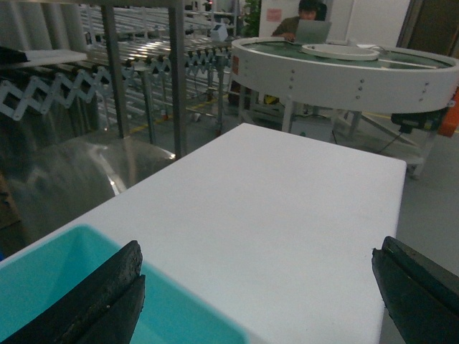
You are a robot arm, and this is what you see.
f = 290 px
How much lateral travel brings the tool tip in line with the blue box at <44, 271>?
21.6 centimetres left

The blue box at <44, 271>: how far in front of the fingers, along the direction the hand points?
14.5 centimetres

How far should the fingers shift up or down, in the wrist frame, to be in line with the blue box at <44, 271>?
17.6 centimetres down

